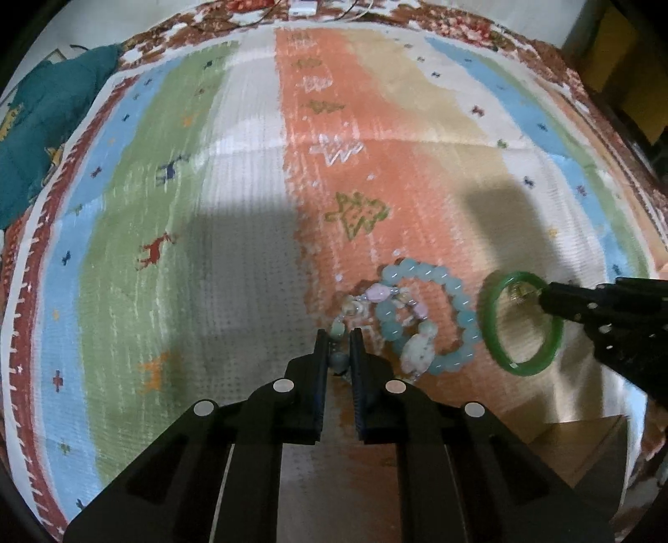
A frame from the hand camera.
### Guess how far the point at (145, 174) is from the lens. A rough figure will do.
Approximately 17 centimeters.

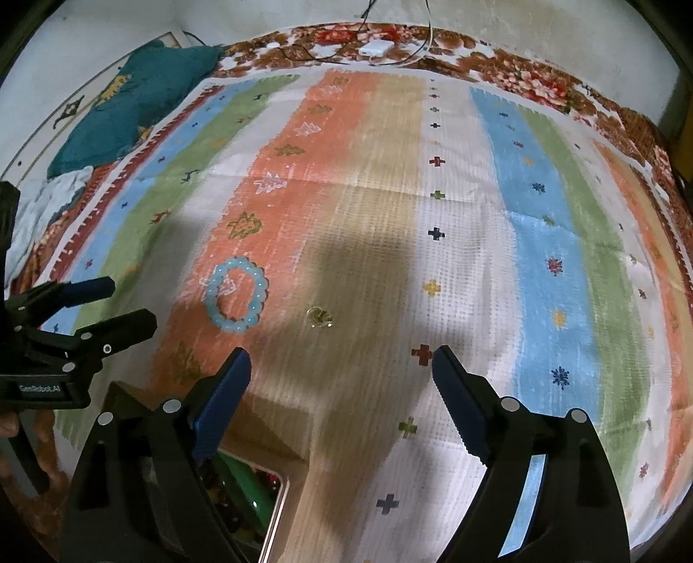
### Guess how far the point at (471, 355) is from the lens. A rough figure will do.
Approximately 19 centimeters.

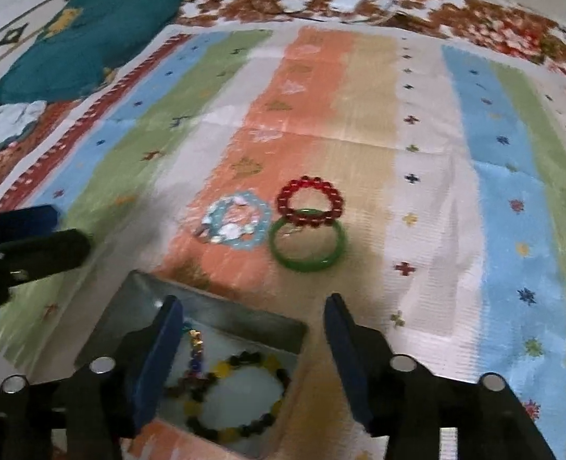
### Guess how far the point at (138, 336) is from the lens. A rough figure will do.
Approximately 8 centimeters.

